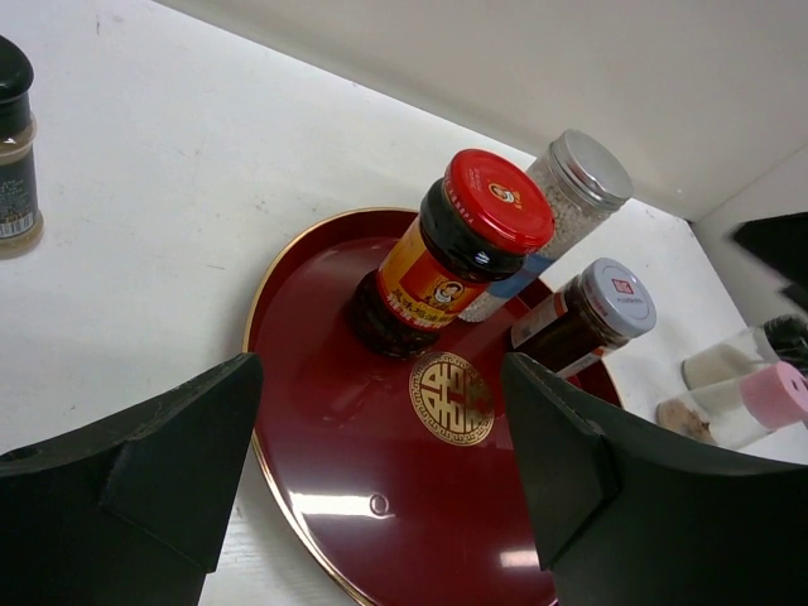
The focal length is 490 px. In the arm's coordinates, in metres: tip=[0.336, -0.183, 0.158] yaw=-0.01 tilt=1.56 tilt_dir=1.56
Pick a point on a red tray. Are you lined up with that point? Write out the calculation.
Red tray: at (394, 479)
Where the gripper would land if it went straight down: (263, 482)
Error right in the image: about 0.082 m
Error up in the image: about 0.022 m
Image right, in the arm's axes = (cos(yaw), sin(yaw)) = (cos(-0.01), sin(-0.01)) = (1.000, -0.010)
Image up, in the arm's axes = (-sin(yaw), cos(yaw)) = (0.010, 1.000)
Move = error right * image right + error up * image up = 0.082 * (1.000, -0.010) + 0.022 * (0.010, 1.000) = (0.082, 0.021) m
New position = tip + move = (0.336, -0.183) + (0.082, 0.021) = (0.418, -0.162) m
Length of the move = sqrt(0.082^2 + 0.021^2) = 0.085 m
Lined up (within 0.02 m)? 0.085 >= 0.02, so no
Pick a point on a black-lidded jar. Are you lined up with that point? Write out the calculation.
Black-lidded jar: at (20, 220)
Where the gripper would land if it went straight down: (263, 482)
Error right in the image: about -0.142 m
Error up in the image: about 0.105 m
Image right, in the arm's axes = (cos(yaw), sin(yaw)) = (cos(-0.01), sin(-0.01)) = (1.000, -0.010)
Image up, in the arm's axes = (-sin(yaw), cos(yaw)) = (0.010, 1.000)
Move = error right * image right + error up * image up = -0.142 * (1.000, -0.010) + 0.105 * (0.010, 1.000) = (-0.141, 0.106) m
New position = tip + move = (0.336, -0.183) + (-0.141, 0.106) = (0.195, -0.077) m
Length of the move = sqrt((-0.141)^2 + 0.106^2) = 0.176 m
Lined up (within 0.02 m)? 0.176 >= 0.02, so no
